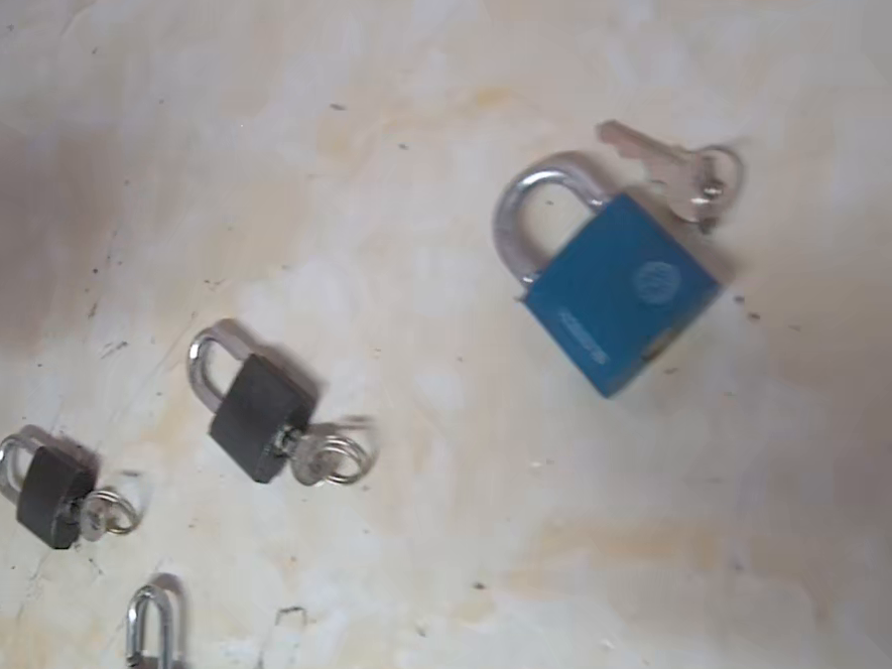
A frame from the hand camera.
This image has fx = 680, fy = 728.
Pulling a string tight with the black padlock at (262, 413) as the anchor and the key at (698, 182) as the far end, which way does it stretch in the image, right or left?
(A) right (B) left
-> A
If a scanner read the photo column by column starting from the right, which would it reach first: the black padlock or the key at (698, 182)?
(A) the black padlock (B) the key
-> B
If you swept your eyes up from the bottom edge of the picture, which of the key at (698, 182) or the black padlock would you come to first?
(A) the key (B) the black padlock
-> B
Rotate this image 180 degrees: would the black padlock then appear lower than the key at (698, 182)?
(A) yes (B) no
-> B
